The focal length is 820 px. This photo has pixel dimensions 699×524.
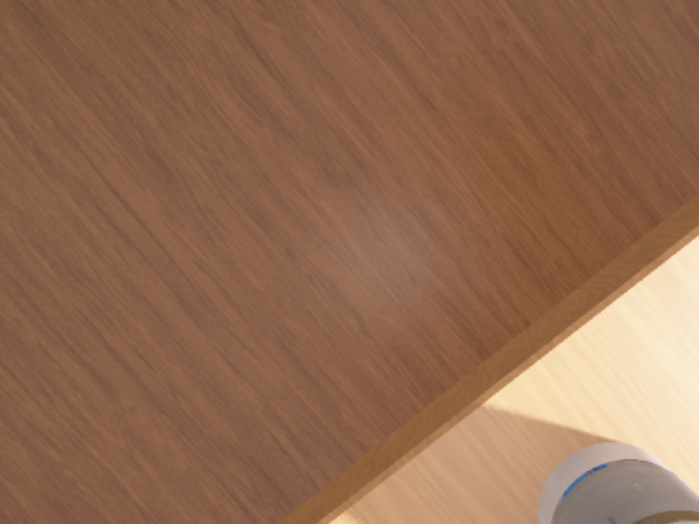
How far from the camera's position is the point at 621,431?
0.903 ft

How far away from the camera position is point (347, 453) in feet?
4.015

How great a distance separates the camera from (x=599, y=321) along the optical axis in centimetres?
27.0

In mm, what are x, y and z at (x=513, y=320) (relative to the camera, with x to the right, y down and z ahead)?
(239, 85, 1205)

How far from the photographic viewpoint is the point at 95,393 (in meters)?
1.196

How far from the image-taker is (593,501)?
0.245 metres

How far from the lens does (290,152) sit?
115.8 cm

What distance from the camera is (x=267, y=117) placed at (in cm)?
115.0

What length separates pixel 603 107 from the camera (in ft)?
3.826

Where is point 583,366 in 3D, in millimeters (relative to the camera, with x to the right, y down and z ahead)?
(77, 34, 271)

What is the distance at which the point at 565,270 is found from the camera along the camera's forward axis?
1197 mm

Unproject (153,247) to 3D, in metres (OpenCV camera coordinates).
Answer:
(-0.280, -0.022, 1.169)
